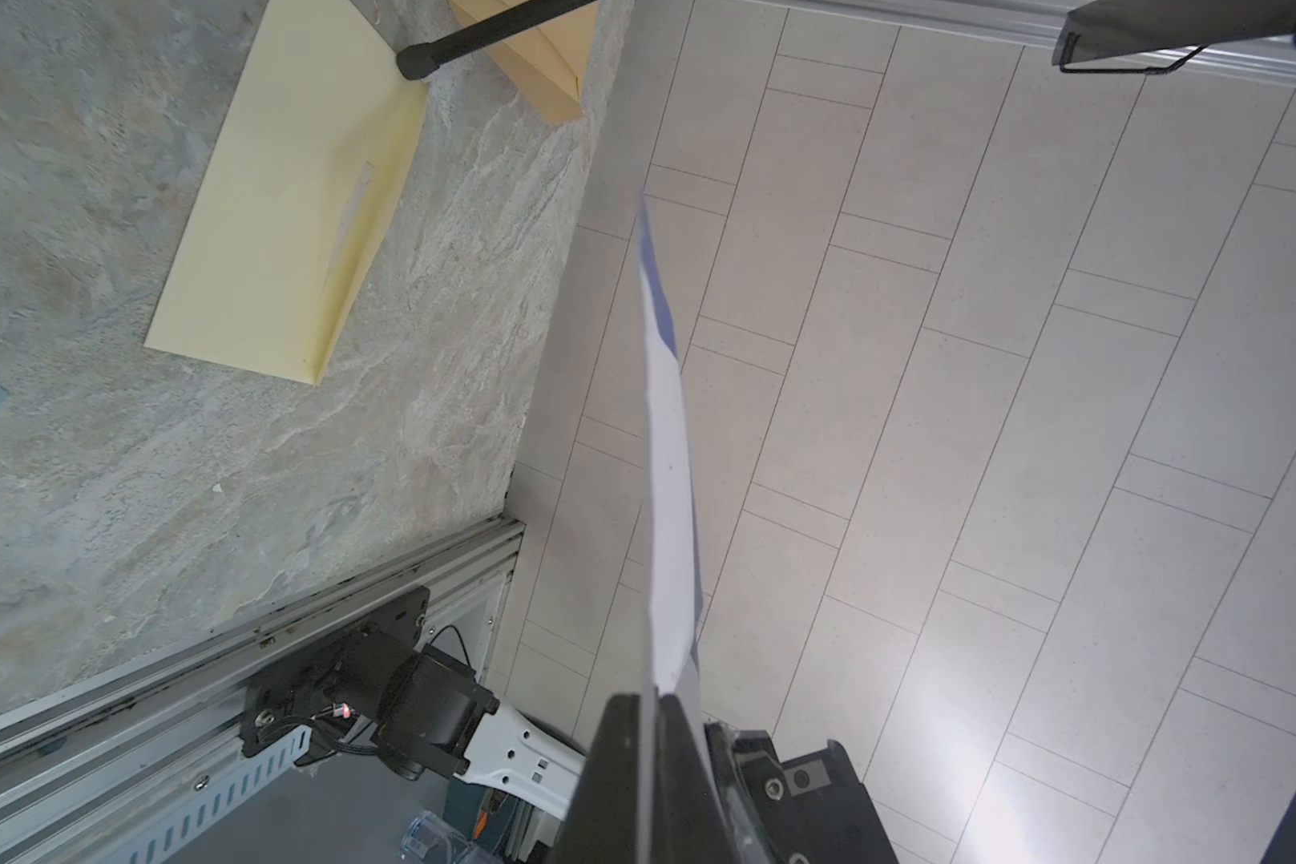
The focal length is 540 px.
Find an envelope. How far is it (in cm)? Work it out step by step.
Position in the image: (325, 117)
Opposite edges: (236, 366), (363, 17)
Span in the image = √((363 - 236)² + (366 - 17)²) = 371 px
Physical span ≈ 21.8 cm
Distance from the camera = focal length · physical span / span in the image = 540 · 21.8 / 371 = 31.7 cm
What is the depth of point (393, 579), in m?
0.53
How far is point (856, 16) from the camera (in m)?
0.62
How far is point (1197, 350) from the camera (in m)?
0.55
